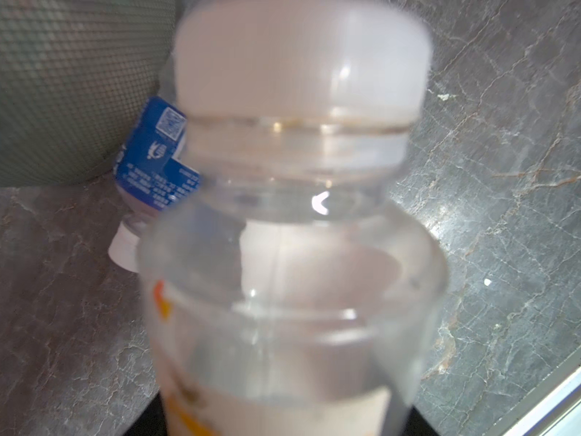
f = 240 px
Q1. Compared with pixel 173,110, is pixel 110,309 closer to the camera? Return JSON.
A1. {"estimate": false}

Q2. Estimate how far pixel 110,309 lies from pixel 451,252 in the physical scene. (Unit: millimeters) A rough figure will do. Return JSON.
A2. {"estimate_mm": 260}

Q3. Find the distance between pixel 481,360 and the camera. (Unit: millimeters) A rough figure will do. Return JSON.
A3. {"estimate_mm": 186}

